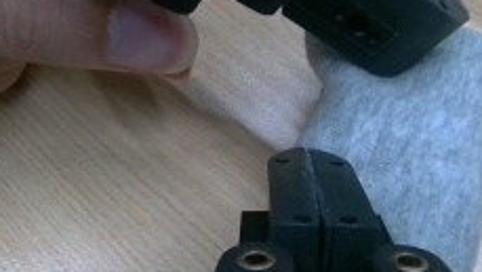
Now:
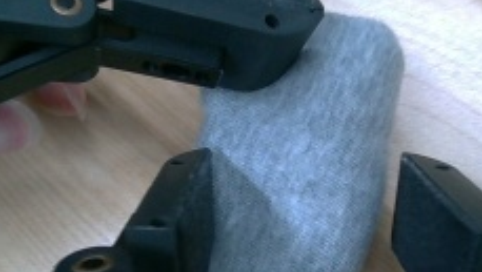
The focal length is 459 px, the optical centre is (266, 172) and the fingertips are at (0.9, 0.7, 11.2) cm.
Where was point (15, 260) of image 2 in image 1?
[52, 215]
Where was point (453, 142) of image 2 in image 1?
out of view
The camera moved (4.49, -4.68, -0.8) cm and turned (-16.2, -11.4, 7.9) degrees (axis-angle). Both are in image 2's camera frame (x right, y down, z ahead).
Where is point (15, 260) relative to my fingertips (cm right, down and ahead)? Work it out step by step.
Match in image 1: (52, 215)
Lens distortion: small
Without the rotation = (52, 215) rotated by (16.2, 11.4, -7.9) degrees = (153, 107)
Parallax in y = 107 - 260 = -153 px
Pixels from centre = 107 - 172 = -65 px
Depth = (focal length * move down - pixels from centre * move ahead) / parallax = (459 * (-4.68) - (-65) * (-0.8)) / (-153) = (-2148.12 - 52) / (-153) = -2200.12 / (-153) = 14.4 cm
Right of the camera = (x - centre x) * depth / focal length = (15 - 266) * 14.4 / 459 = -7.9 cm
Down from the camera = (y - centre y) * depth / focal length = (260 - 172) * 14.4 / 459 = 2.8 cm
From the fingertips = (right, down, depth) - fingertips = (-7.9, 2.8, 14.4) - (0.9, 0.7, 11.2) = (-8.8, 2.1, 3.2) cm
Between the fingers? no
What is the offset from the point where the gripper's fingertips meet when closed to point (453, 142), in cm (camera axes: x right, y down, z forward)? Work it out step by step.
Match in image 1: out of view, so can't triangulate
Depth ≈ 11.9 cm
Right of the camera = (x - centre x) * depth / focal length = (453 - 266) * 11.9 / 459 = 4.8 cm
Down from the camera = (y - centre y) * depth / focal length = (142 - 172) * 11.9 / 459 = -0.8 cm
From the fingertips = (right, down, depth) - fingertips = (4.8, -0.8, 11.9) - (0.9, 0.7, 11.2) = (3.9, -1.5, 0.7) cm
Between the fingers? maybe
